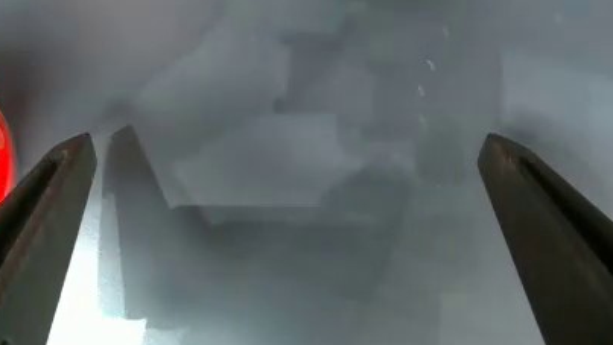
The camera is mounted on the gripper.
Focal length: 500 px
what is distance of pixel column 146, row 108 to the camera
Give it in centimetres. Just the number.
Answer:
14.4
Find the distance between pixel column 520, row 332 and the camera. Give it in centimetres. Just the number.
Answer:
15.3
Let me know how far beyond pixel column 137, row 327 pixel column 466, row 5 sits along the viewing direction. Give it in centimetres. Just the number.
Answer:
3.1
Tell me the distance between pixel column 146, row 108 and pixel column 466, row 5. Give it in centimetres. Just the number.
Answer:
10.6
